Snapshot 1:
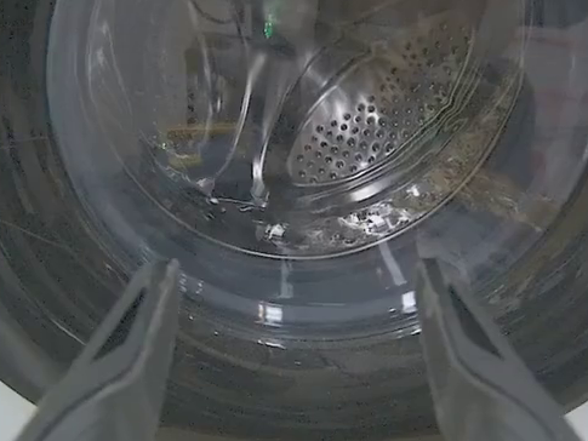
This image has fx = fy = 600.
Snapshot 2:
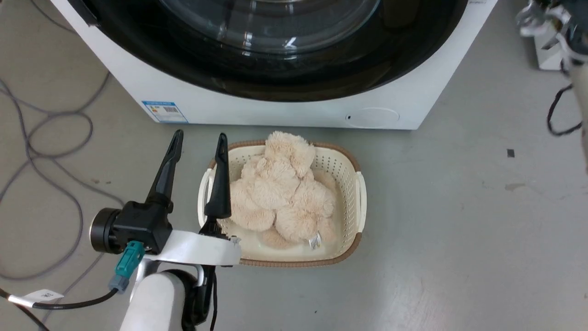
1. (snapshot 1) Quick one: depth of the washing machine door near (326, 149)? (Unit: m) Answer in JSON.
{"estimate_m": 0.374}
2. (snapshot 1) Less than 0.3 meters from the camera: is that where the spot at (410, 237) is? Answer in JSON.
{"estimate": false}
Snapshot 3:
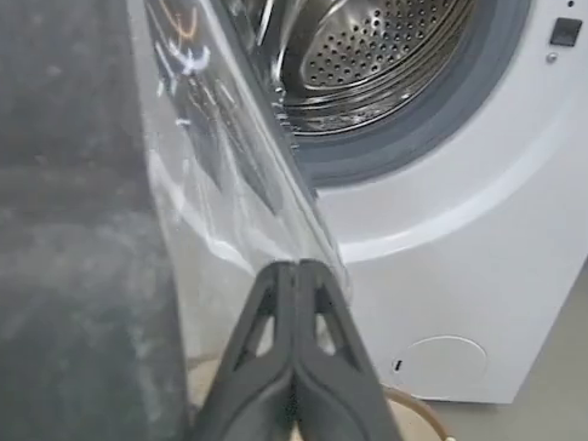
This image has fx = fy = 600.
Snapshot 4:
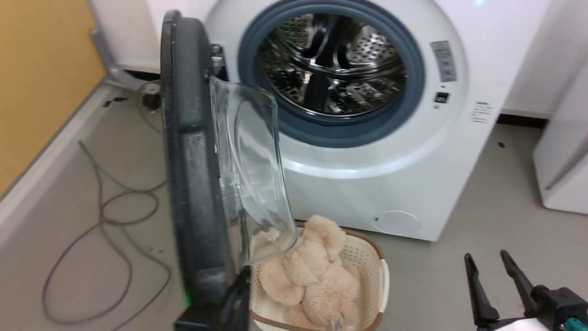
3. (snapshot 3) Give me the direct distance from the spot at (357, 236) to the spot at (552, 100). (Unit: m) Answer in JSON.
{"estimate_m": 0.219}
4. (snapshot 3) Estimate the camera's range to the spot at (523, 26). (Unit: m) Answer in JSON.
{"estimate_m": 0.484}
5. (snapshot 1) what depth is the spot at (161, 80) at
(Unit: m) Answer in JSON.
{"estimate_m": 0.342}
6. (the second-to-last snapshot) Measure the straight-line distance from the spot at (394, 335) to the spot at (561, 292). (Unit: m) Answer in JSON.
{"estimate_m": 0.184}
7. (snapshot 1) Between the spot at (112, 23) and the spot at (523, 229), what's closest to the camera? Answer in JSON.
{"estimate": "spot at (112, 23)"}
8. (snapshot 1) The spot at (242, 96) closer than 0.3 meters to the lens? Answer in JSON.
{"estimate": false}
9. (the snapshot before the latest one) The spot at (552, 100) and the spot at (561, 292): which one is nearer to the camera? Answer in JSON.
{"estimate": "spot at (552, 100)"}
